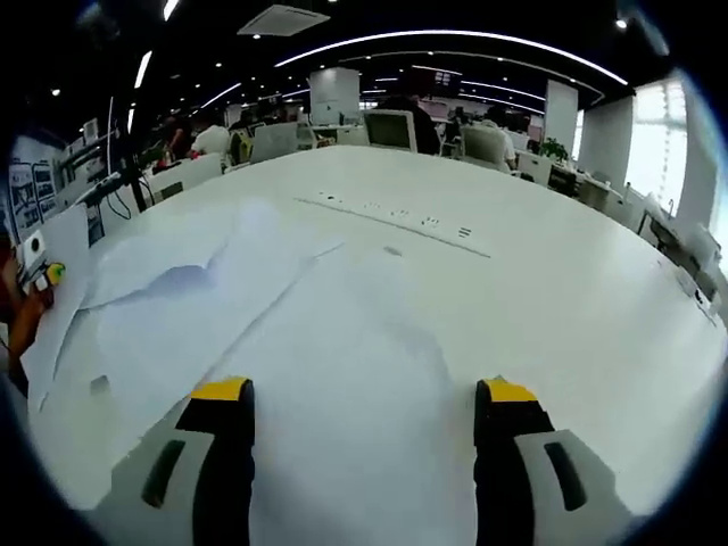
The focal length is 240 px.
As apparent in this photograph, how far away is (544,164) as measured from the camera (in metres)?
1.882

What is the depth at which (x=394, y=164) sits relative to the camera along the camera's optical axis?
57.4 cm

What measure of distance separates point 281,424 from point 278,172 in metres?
0.586

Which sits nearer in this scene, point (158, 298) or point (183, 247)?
point (158, 298)

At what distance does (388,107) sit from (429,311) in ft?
5.813

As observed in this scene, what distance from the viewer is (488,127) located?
1.595m

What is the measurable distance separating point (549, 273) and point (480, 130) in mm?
2091

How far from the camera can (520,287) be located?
0.600 feet

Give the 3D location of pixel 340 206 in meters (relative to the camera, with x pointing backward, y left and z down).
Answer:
(-0.320, 0.033, -0.097)

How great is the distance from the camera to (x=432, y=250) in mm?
229

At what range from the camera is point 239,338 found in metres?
0.142

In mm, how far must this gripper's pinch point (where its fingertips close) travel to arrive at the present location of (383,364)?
6

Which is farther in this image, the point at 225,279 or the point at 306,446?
the point at 225,279

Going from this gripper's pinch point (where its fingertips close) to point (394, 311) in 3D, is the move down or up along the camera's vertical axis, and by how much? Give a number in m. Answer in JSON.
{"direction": "up", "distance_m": 0.031}

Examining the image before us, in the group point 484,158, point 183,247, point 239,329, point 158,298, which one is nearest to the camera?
point 239,329

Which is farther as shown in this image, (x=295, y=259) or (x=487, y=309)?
(x=295, y=259)

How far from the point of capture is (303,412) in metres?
0.105

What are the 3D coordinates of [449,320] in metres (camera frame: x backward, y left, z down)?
(-0.156, -0.059, 0.030)

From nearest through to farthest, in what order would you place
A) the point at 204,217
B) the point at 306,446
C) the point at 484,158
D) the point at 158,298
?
1. the point at 306,446
2. the point at 158,298
3. the point at 204,217
4. the point at 484,158

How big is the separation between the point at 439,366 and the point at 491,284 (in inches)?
3.90

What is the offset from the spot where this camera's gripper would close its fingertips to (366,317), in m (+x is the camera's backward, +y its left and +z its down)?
(-0.032, 0.010, -0.028)

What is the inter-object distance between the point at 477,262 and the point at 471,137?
2159 mm

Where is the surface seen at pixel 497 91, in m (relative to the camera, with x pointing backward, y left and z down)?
(-3.600, -3.053, -4.242)

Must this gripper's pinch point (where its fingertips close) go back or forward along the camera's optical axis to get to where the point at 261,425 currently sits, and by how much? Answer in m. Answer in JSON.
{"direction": "back", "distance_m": 0.031}

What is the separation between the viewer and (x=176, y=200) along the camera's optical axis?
44.2 cm

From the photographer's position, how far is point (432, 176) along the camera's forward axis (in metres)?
0.480

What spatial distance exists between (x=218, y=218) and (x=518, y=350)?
1.292 feet
